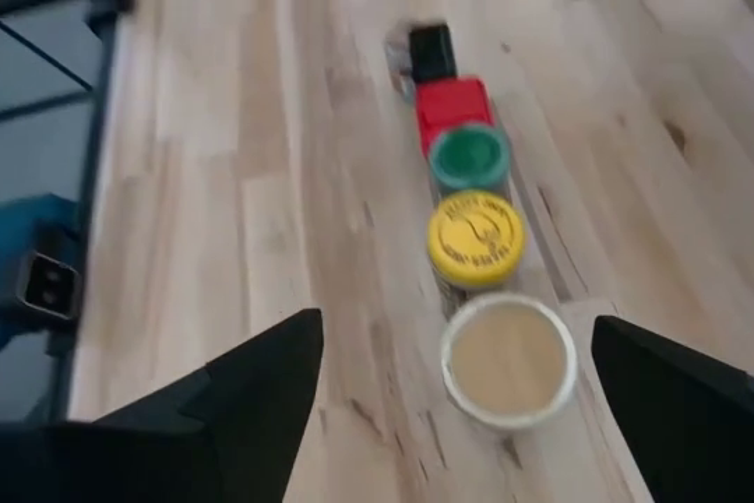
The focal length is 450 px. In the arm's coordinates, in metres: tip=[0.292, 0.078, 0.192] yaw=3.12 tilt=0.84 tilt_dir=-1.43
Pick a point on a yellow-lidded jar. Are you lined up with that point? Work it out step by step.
Yellow-lidded jar: pixel (476, 228)
Spot straight below the gripper: (480, 395)
Gap right in the picture ≈ 0.003 m
Gap up in the picture ≈ 0.079 m
Picture right, in the arm's axes = (cos(yaw), sin(yaw)) = (cos(3.12), sin(3.12)) = (-1.000, 0.022)
Picture up, in the arm's axes = (-sin(yaw), cos(yaw)) = (-0.022, -1.000)
Move = gap right * picture right + gap up * picture up = 0.003 * (-1.000, 0.022) + 0.079 * (-0.022, -1.000) = (-0.005, -0.079) m
Goal = tip + move = (0.292, 0.078) + (-0.005, -0.079) = (0.287, -0.001) m
Distance to move = sqrt((-0.005)^2 + (-0.079)^2) = 0.079 m
Lined up (within 0.02 m)? 0.079 >= 0.02, so no
